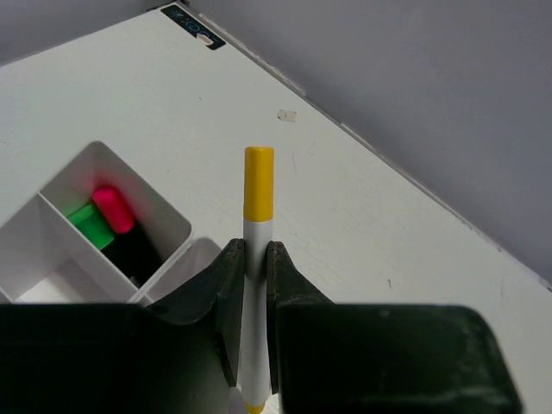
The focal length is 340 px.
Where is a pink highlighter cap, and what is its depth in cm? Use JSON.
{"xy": [108, 198], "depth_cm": 25.0}
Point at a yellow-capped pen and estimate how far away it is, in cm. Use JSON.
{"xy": [260, 157], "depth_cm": 13.2}
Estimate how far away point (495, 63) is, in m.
0.38
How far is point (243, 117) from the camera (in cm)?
46.0
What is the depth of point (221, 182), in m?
0.40
